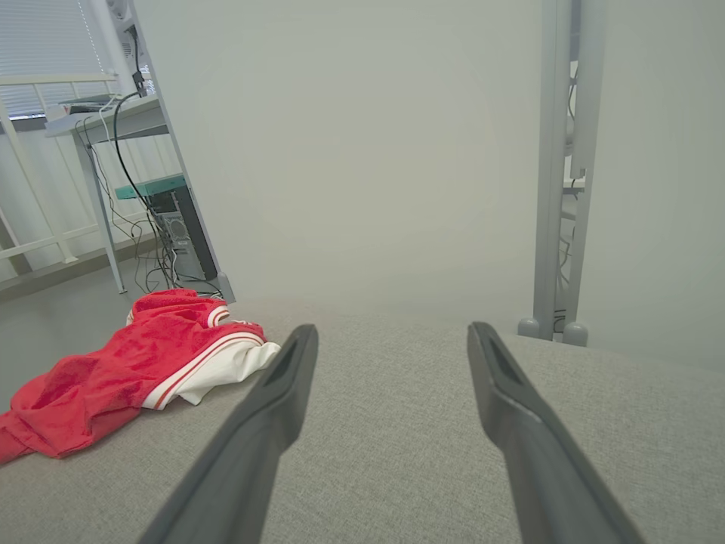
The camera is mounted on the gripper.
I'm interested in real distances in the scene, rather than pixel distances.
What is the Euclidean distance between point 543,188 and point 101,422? ~0.639 m
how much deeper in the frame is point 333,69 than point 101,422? ~0.384 m
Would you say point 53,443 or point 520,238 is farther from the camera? point 520,238
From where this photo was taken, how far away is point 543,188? ~0.583 m
